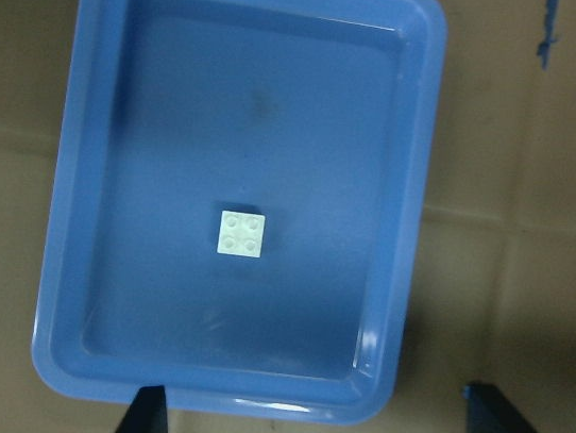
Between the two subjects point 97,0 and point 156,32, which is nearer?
point 97,0

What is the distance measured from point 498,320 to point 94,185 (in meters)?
0.340

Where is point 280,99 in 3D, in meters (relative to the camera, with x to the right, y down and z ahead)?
(-0.006, -0.092, 0.386)

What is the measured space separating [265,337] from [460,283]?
0.165 metres

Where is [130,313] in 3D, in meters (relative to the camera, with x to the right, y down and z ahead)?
(-0.122, 0.075, 0.379)

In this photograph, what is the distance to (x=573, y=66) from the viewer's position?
409 mm

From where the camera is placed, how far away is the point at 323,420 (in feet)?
1.199

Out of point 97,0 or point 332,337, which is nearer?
point 97,0

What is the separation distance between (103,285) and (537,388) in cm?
36.4

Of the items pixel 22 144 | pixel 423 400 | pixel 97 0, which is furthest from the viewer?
pixel 423 400

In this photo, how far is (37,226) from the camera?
1.220ft

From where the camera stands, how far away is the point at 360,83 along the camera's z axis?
392mm

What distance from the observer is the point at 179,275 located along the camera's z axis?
0.382 meters

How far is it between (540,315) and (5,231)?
0.432 meters

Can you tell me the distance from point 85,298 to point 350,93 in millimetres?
260

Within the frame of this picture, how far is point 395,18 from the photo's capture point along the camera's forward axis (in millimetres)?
387

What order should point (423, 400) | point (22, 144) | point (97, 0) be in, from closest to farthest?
point (97, 0)
point (22, 144)
point (423, 400)

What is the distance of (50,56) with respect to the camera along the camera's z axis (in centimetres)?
36.9

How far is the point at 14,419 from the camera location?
37.5 cm

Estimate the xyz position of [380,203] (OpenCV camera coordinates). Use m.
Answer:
(0.074, -0.010, 0.395)

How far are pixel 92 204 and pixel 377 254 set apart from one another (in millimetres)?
223

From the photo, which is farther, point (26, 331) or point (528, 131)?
point (528, 131)

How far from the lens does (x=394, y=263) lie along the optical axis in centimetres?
36.9
